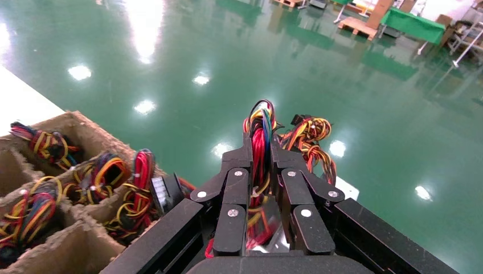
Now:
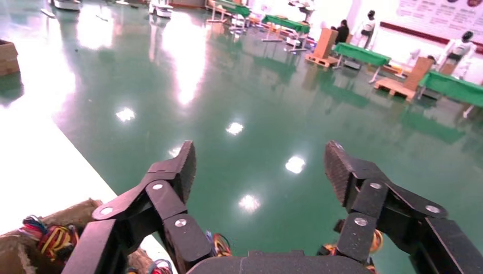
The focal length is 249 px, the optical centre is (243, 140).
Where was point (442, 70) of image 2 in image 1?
[402, 7]
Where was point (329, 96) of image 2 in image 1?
[295, 39]
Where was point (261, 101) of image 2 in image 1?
[226, 46]
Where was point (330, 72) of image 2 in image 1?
[296, 13]
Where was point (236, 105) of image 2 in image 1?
[200, 50]
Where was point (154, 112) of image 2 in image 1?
[114, 61]
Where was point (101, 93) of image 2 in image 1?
[49, 42]
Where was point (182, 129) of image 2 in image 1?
[146, 78]
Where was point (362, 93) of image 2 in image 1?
[327, 34]
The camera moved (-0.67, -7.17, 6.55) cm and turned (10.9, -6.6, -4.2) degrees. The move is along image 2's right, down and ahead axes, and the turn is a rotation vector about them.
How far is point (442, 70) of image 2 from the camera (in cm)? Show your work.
Match in image 1: (402, 7)
Lens distortion: small
With the camera's turn undone = (402, 7) rotated by (-10.9, 6.6, 4.2) degrees = (439, 67)
Disparity in x = 439 - 442 = -3 px, too small to triangulate
Depth by eye ~ 456.6 cm
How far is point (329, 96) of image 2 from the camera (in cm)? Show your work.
Match in image 1: (295, 39)
Lens distortion: small
With the camera's turn undone = (295, 39) rotated by (-10.9, 6.6, 4.2) degrees = (328, 93)
Disparity in y = 93 - 96 = -3 px, too small to triangulate
Depth by eye ~ 385.2 cm
